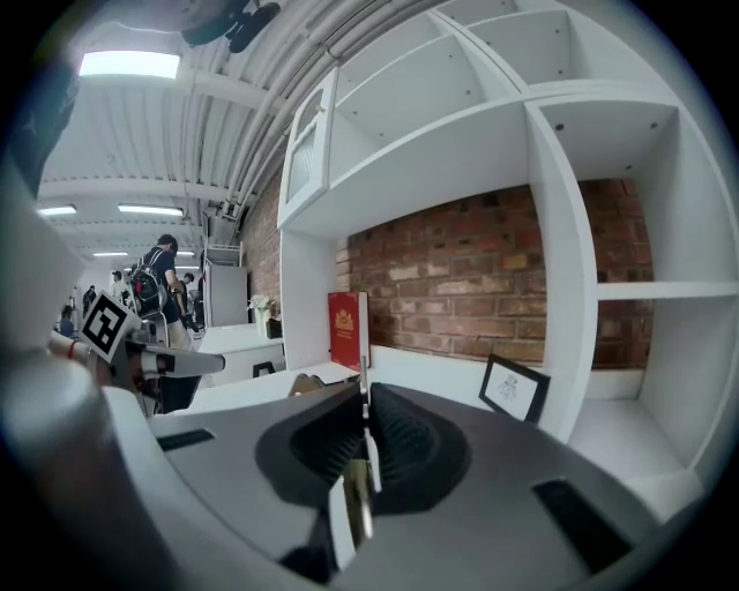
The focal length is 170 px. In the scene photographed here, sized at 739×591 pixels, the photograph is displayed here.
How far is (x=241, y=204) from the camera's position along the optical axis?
2.10 metres

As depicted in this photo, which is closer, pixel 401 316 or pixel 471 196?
pixel 471 196

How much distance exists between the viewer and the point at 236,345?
90.8 cm

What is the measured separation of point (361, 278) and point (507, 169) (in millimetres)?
605

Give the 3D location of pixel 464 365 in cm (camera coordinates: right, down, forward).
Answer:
(23.6, 17.6, 39.5)

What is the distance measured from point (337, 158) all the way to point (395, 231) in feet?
1.03

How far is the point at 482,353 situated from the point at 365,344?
36.2cm

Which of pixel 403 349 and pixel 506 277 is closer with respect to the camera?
pixel 506 277

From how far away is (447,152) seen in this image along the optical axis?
242 millimetres

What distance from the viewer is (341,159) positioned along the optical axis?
39.2 centimetres

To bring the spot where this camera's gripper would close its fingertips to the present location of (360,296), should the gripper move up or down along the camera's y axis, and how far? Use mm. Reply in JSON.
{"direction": "up", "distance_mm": 53}

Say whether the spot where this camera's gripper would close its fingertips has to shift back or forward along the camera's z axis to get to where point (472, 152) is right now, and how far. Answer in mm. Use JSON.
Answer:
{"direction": "forward", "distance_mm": 125}

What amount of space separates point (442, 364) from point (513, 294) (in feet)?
0.86

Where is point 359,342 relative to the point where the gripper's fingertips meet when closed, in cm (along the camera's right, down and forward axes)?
(-3.3, 9.8, 44.8)

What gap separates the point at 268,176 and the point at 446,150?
2458 millimetres

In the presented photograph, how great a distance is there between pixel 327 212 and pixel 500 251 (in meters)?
0.50

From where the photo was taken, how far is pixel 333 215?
19.34 inches

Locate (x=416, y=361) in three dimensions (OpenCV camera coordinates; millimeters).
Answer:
(130, 194, 486)

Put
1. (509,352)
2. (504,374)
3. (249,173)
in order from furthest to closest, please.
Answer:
(249,173) > (509,352) > (504,374)

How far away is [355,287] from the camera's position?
763 mm

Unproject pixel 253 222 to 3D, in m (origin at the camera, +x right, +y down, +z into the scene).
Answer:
(-1.751, -1.094, 2.161)

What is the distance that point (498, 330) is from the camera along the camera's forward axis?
0.41 m

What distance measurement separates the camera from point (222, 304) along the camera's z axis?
5.938ft

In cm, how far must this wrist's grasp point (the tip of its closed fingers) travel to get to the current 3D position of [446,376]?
41.3

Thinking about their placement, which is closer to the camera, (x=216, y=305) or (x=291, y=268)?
(x=291, y=268)

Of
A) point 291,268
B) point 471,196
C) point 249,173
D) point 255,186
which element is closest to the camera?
point 471,196

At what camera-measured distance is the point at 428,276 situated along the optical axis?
0.54m
